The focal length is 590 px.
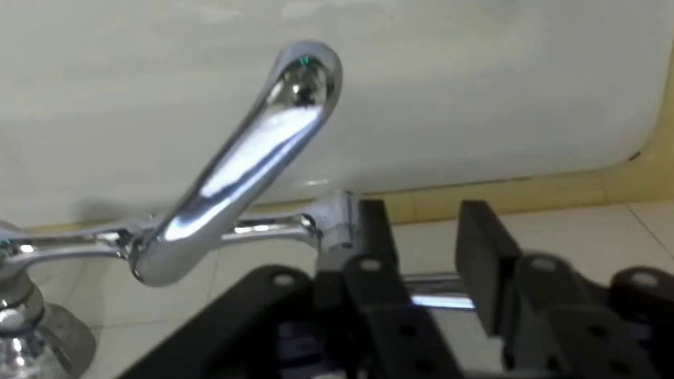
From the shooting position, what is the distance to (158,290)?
1.444 feet

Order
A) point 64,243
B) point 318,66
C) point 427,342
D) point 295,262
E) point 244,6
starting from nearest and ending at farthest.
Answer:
point 427,342 < point 318,66 < point 64,243 < point 295,262 < point 244,6

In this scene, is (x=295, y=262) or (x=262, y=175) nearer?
(x=262, y=175)

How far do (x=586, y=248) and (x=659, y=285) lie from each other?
0.34m

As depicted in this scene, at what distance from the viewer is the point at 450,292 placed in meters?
0.28

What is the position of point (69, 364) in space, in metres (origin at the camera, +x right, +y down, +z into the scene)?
(-0.168, 0.110, 0.368)

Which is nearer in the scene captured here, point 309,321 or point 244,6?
point 309,321

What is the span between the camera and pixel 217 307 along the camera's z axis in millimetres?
111

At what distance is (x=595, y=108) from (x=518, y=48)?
0.14 meters

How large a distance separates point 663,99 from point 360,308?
43.6 centimetres

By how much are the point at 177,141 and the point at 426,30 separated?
0.27m

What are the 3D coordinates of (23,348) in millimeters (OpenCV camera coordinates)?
(-190, 96, 353)

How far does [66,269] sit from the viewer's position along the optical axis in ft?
1.55

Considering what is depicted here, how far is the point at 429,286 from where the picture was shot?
0.915ft

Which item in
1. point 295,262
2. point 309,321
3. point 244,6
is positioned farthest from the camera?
point 244,6

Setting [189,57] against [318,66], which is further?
[189,57]

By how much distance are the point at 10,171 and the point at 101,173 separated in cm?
12.2

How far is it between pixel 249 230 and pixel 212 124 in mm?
277

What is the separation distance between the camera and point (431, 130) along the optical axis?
18.65 inches

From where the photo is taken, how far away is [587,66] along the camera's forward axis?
44.9 centimetres

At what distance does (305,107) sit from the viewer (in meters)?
0.23

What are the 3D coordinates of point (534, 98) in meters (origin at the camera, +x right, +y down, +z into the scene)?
(0.151, -0.070, 0.460)

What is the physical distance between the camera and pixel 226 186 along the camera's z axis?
25.2 cm
